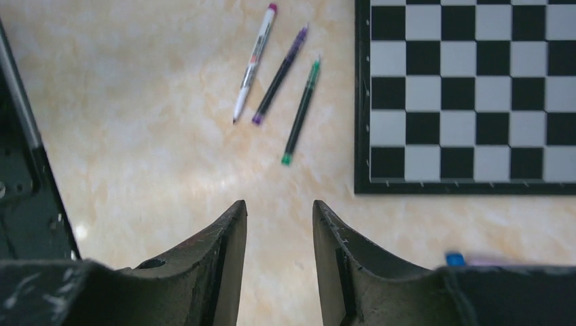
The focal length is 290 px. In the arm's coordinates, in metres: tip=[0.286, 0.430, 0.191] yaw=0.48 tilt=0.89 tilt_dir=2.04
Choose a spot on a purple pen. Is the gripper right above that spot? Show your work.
Purple pen: at (284, 67)
Going straight down, the gripper lands at: (280, 187)
Gap right in the picture ≈ 0.004 m
Gap up in the picture ≈ 0.129 m
Picture right, in the arm's axes = (cos(yaw), sin(yaw)) = (cos(0.48), sin(0.48)) = (0.887, 0.462)
Picture up, in the arm's axes = (-sin(yaw), cos(yaw)) = (-0.462, 0.887)
Move = gap right * picture right + gap up * picture up = 0.004 * (0.887, 0.462) + 0.129 * (-0.462, 0.887) = (-0.056, 0.116) m
New position = tip + move = (0.286, 0.430) + (-0.056, 0.116) = (0.230, 0.546) m
Distance to move = sqrt((-0.056)^2 + 0.116^2) = 0.129 m
Lined up (within 0.02 m)? 0.129 >= 0.02, so no
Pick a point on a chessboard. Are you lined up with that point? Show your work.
Chessboard: at (466, 61)
Going straight down, the gripper lands at: (280, 187)
Gap right in the picture ≈ 0.190 m
Gap up in the picture ≈ 0.130 m
Picture right, in the arm's axes = (cos(yaw), sin(yaw)) = (cos(0.48), sin(0.48)) = (0.887, 0.462)
Picture up, in the arm's axes = (-sin(yaw), cos(yaw)) = (-0.462, 0.887)
Move = gap right * picture right + gap up * picture up = 0.190 * (0.887, 0.462) + 0.130 * (-0.462, 0.887) = (0.108, 0.203) m
New position = tip + move = (0.286, 0.430) + (0.108, 0.203) = (0.394, 0.633) m
Distance to move = sqrt(0.108^2 + 0.203^2) = 0.230 m
Lined up (within 0.02 m)? 0.230 >= 0.02, so no
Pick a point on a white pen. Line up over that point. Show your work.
White pen: at (270, 13)
Going straight down, the gripper lands at: (280, 187)
Gap right in the picture ≈ -0.011 m
Gap up in the picture ≈ 0.186 m
Picture right, in the arm's axes = (cos(yaw), sin(yaw)) = (cos(0.48), sin(0.48)) = (0.887, 0.462)
Picture up, in the arm's axes = (-sin(yaw), cos(yaw)) = (-0.462, 0.887)
Move = gap right * picture right + gap up * picture up = -0.011 * (0.887, 0.462) + 0.186 * (-0.462, 0.887) = (-0.096, 0.160) m
New position = tip + move = (0.286, 0.430) + (-0.096, 0.160) = (0.190, 0.590) m
Distance to move = sqrt((-0.096)^2 + 0.160^2) = 0.187 m
Lined up before moving (within 0.02 m)? 0.187 >= 0.02, so no
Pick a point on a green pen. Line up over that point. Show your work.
Green pen: at (308, 89)
Going straight down, the gripper lands at: (280, 187)
Gap right in the picture ≈ 0.030 m
Gap up in the picture ≈ 0.105 m
Picture right, in the arm's axes = (cos(yaw), sin(yaw)) = (cos(0.48), sin(0.48)) = (0.887, 0.462)
Picture up, in the arm's axes = (-sin(yaw), cos(yaw)) = (-0.462, 0.887)
Move = gap right * picture right + gap up * picture up = 0.030 * (0.887, 0.462) + 0.105 * (-0.462, 0.887) = (-0.022, 0.107) m
New position = tip + move = (0.286, 0.430) + (-0.022, 0.107) = (0.264, 0.537) m
Distance to move = sqrt((-0.022)^2 + 0.107^2) = 0.109 m
Lined up before moving (within 0.02 m)? 0.109 >= 0.02, so no
